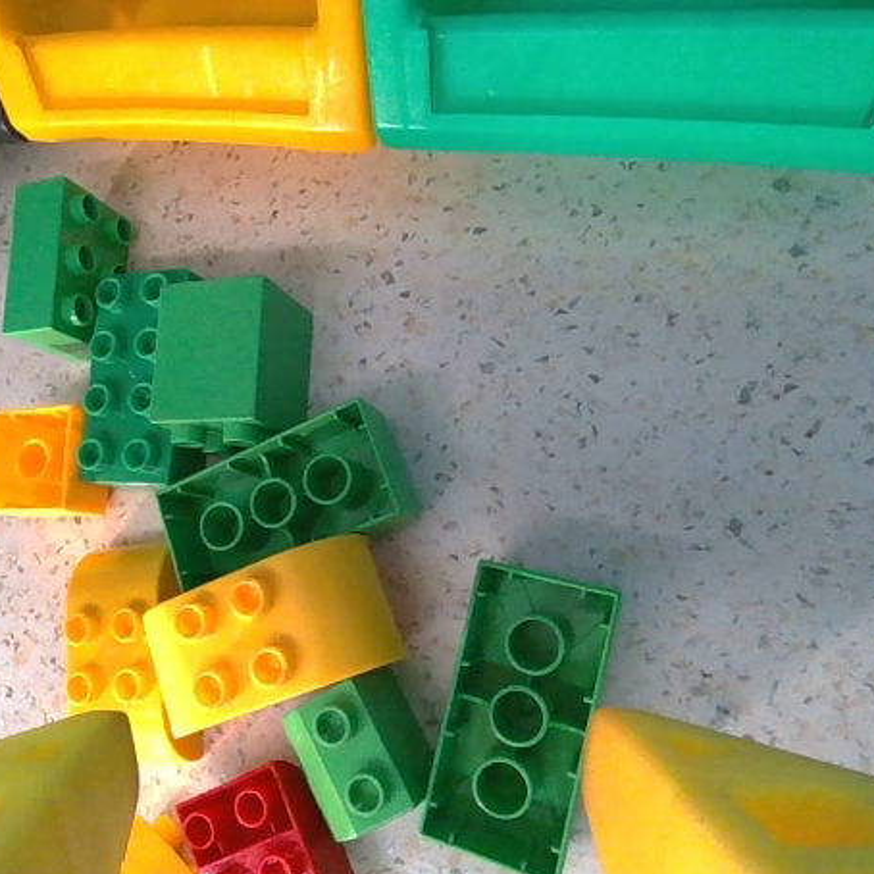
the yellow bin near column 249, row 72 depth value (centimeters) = 19
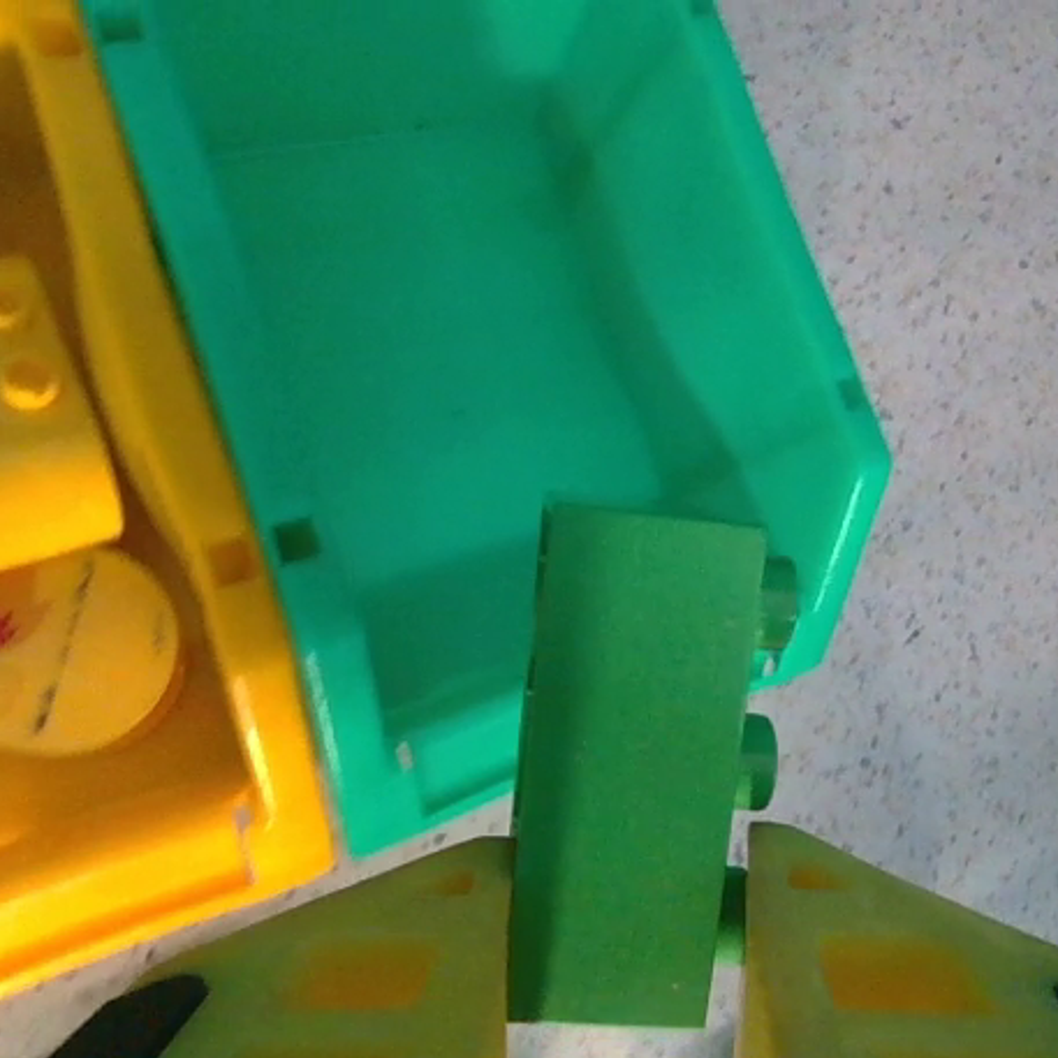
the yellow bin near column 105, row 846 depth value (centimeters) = 15
